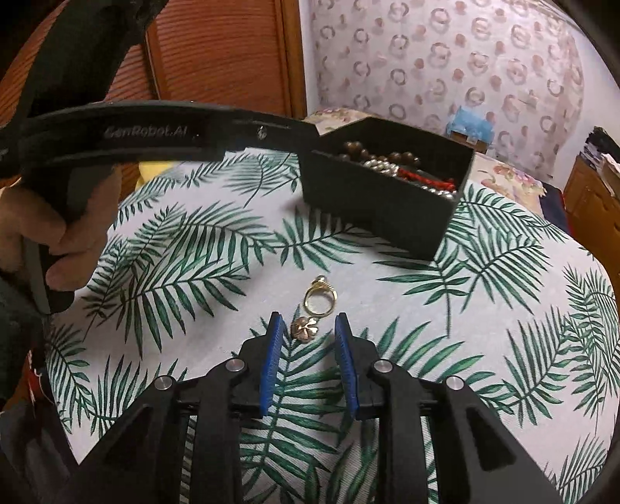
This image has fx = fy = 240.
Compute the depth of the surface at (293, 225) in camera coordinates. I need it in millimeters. 200 mm
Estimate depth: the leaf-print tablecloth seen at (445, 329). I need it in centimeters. 12.7 cm
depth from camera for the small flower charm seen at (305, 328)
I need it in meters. 0.134 m
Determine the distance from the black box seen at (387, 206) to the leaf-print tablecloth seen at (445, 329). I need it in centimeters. 9.1 cm
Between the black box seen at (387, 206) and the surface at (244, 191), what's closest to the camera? the black box seen at (387, 206)
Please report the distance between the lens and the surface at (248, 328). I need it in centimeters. 14.1 cm
